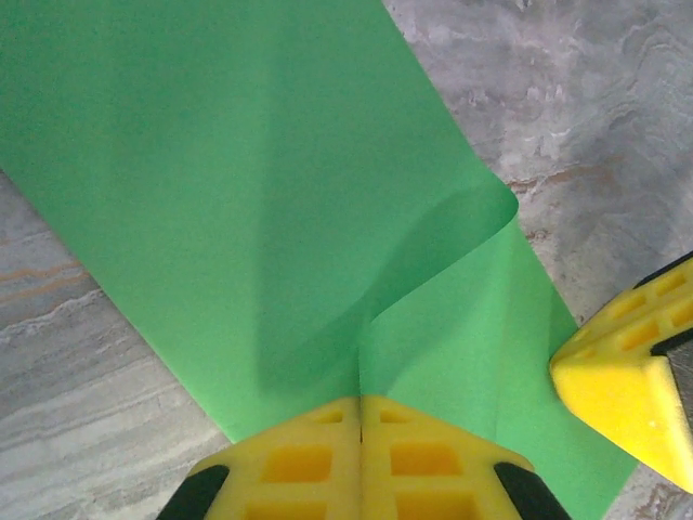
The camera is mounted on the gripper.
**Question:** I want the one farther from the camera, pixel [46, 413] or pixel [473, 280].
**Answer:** Pixel [473, 280].

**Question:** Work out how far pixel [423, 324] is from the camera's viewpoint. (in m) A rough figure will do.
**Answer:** 0.11 m.

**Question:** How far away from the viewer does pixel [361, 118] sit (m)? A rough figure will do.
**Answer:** 0.11 m.

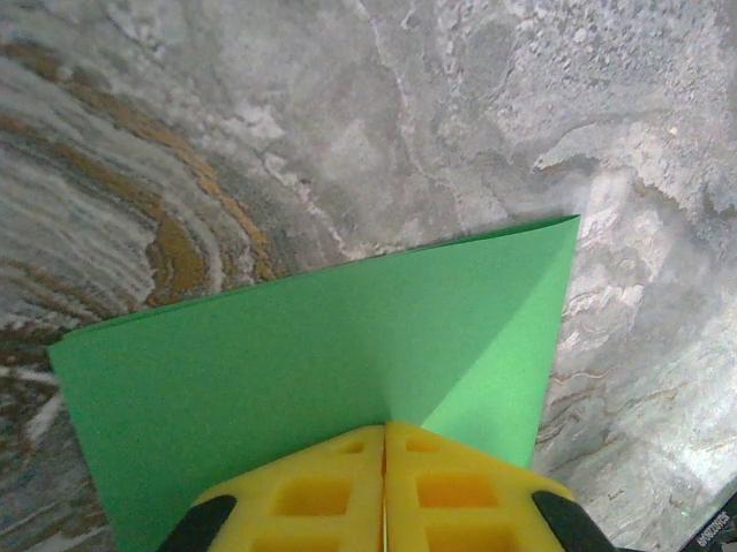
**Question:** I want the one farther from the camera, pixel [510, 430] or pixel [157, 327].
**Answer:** Pixel [510, 430].

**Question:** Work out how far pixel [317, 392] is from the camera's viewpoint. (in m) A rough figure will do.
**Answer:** 0.08 m.

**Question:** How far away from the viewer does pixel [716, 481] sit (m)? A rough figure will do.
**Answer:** 0.30 m.

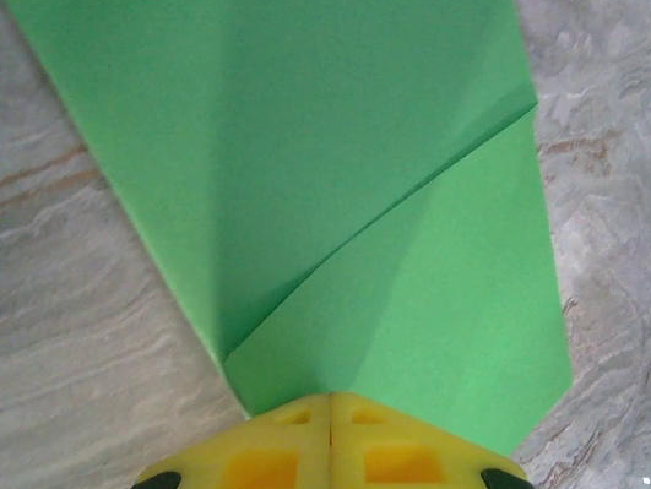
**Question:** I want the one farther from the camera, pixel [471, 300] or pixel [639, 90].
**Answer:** Pixel [639, 90].

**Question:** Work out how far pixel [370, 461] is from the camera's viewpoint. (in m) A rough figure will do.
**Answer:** 0.07 m.

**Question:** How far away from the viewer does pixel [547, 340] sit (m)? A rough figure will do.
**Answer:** 0.15 m.

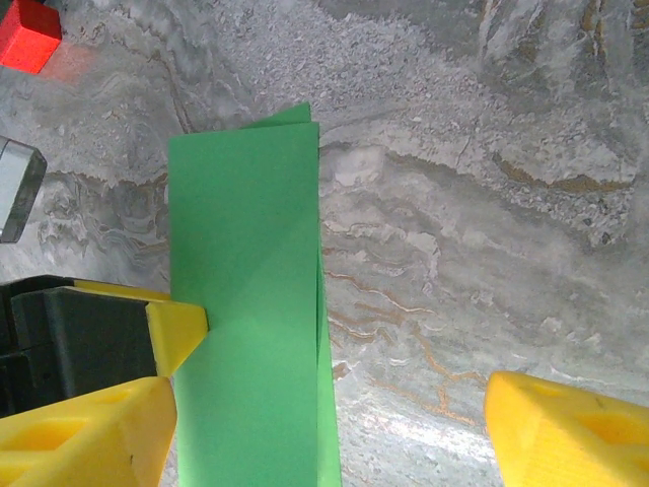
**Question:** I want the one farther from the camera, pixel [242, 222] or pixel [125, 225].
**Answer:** Pixel [125, 225].

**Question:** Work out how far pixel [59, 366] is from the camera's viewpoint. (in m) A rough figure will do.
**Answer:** 0.15 m.

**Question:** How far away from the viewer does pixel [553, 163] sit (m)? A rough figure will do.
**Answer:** 0.12 m.

